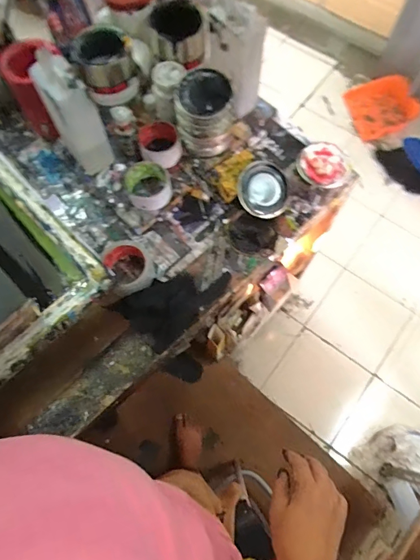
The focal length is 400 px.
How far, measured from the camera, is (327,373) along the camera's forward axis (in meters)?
1.497

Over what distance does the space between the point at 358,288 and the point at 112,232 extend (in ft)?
3.846

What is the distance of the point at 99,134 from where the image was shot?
27.85 inches

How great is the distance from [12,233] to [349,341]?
127.4cm

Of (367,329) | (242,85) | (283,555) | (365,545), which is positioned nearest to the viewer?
(283,555)

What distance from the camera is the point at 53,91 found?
655mm

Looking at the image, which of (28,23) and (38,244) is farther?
(28,23)

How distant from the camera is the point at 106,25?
29.36 inches

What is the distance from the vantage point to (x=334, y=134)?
1.978 metres

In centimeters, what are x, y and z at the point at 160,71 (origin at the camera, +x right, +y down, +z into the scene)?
(-9.9, -41.5, 80.4)

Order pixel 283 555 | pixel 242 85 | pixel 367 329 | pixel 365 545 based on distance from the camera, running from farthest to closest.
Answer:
pixel 367 329 > pixel 365 545 > pixel 242 85 > pixel 283 555

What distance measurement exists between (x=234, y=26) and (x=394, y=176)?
138.8 cm

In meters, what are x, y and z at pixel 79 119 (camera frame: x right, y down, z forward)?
(-0.218, -0.268, 0.672)

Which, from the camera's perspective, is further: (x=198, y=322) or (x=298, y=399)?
(x=298, y=399)

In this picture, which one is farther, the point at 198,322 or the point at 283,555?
the point at 198,322

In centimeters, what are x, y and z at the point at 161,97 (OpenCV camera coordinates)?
(-9.6, -35.7, 78.8)

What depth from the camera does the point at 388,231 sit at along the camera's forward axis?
1730mm

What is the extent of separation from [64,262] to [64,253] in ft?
0.072

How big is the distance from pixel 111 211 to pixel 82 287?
204 mm

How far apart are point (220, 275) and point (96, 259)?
22.4cm

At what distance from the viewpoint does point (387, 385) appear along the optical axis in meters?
1.496

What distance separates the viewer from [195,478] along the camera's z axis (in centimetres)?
89.5

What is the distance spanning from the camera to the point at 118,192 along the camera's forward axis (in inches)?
31.88
